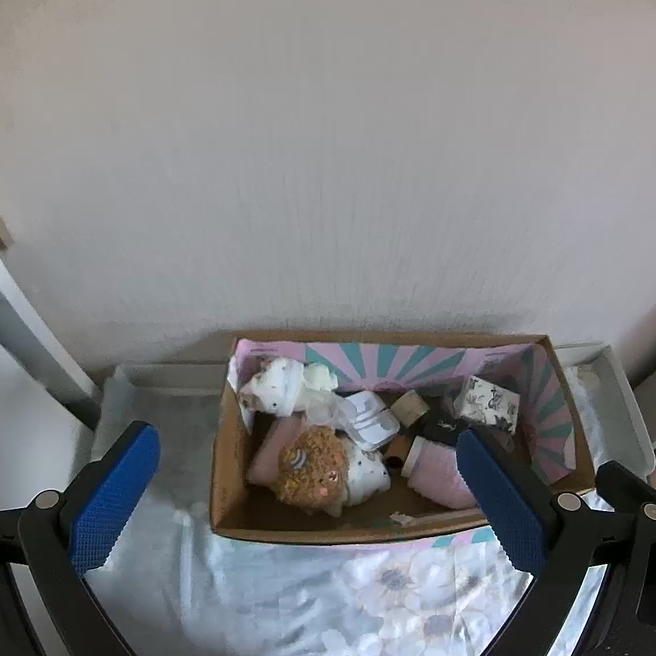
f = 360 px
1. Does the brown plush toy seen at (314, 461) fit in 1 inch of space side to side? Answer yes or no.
no
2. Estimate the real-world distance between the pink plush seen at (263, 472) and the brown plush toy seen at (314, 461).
approx. 2.2 inches
